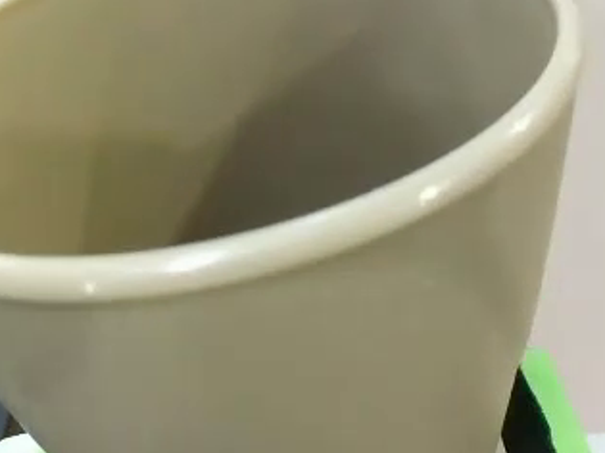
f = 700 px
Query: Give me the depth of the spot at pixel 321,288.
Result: 0.050 m.
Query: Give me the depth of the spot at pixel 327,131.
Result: 0.127 m.
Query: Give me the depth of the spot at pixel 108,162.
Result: 0.117 m.
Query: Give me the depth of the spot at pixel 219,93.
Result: 0.123 m.
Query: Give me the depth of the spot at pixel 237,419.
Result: 0.059 m.
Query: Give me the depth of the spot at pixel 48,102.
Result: 0.104 m.
